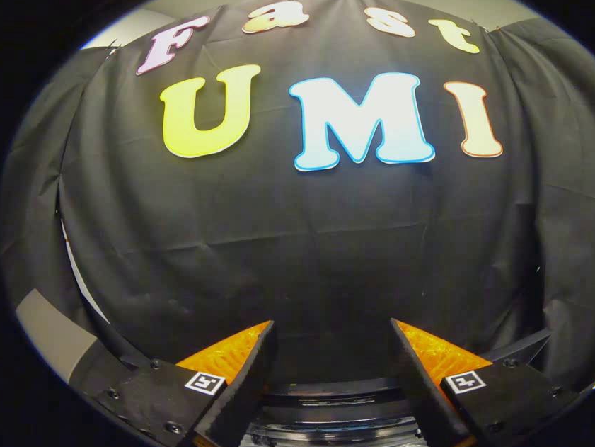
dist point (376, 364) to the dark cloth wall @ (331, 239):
23.1 inches.
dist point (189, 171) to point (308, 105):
14.7 inches.
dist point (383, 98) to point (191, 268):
29.9 inches.
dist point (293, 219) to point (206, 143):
13.5 inches.
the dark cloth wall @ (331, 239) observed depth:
23.1 inches.
